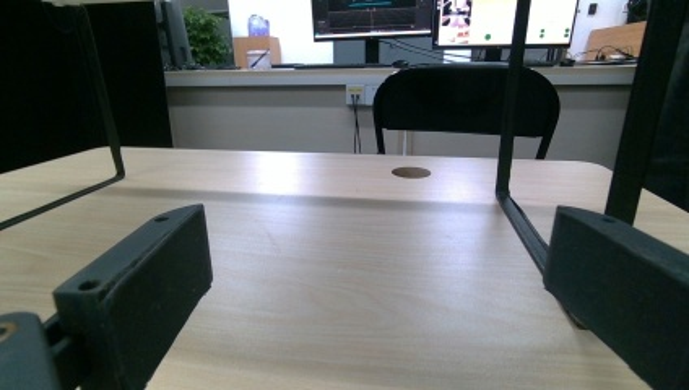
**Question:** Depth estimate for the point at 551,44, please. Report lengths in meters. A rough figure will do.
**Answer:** 1.55 m

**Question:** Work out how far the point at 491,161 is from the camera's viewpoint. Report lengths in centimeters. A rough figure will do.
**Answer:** 49 cm

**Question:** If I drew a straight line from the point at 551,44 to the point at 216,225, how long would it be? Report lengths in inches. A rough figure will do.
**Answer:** 69 in

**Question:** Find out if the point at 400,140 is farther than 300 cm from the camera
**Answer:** no

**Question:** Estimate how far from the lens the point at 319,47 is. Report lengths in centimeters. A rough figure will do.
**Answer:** 433 cm

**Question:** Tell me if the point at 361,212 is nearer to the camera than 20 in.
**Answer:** yes

